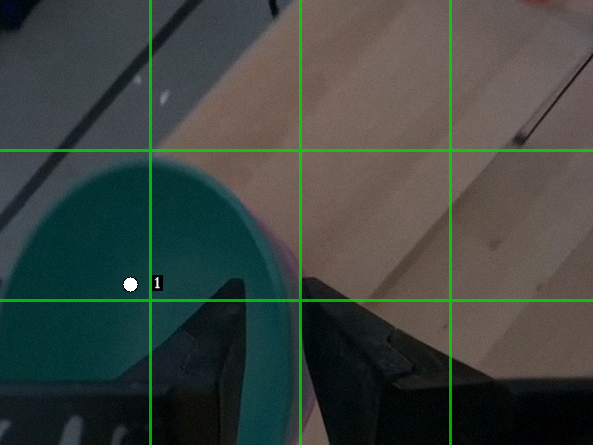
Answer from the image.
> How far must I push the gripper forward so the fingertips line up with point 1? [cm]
roughly 7.7 cm
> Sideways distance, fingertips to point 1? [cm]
left: 6.6 cm
